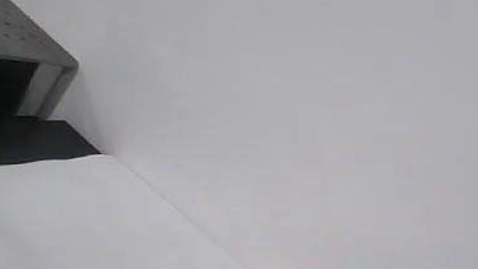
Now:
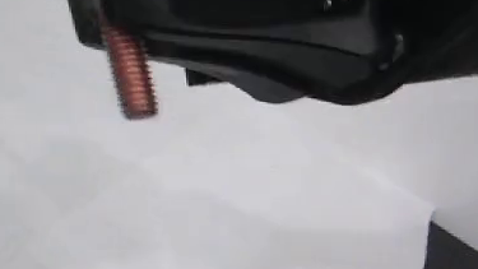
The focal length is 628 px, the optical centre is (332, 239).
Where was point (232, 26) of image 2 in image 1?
moved
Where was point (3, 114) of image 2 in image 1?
out of view
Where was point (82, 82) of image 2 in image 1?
out of view
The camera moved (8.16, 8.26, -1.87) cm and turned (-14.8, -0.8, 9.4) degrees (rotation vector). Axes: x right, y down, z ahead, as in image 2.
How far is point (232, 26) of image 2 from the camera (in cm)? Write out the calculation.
In image 1: it moved, so can't triangulate
Depth ≈ 18.3 cm
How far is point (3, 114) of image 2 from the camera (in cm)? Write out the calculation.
In image 1: out of view, so can't triangulate
Depth ≈ 49.3 cm
